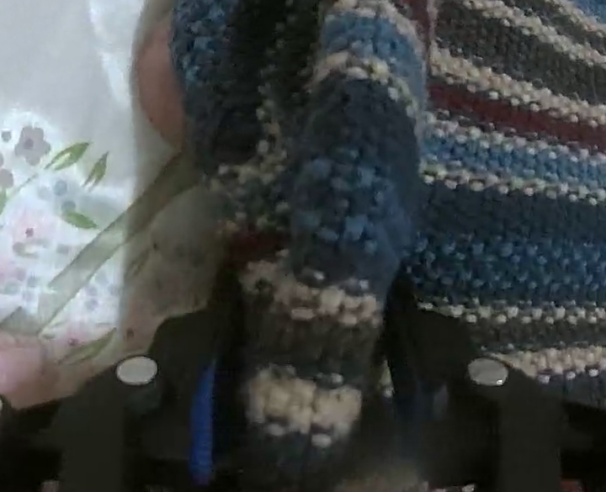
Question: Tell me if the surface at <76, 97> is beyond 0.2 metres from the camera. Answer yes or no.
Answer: No.

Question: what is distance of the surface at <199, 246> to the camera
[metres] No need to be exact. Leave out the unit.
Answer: 0.11

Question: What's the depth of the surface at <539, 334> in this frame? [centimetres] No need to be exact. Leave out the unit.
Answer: 11

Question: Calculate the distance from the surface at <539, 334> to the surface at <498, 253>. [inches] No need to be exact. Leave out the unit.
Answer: 1

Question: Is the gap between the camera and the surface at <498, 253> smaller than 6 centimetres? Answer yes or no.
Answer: No.

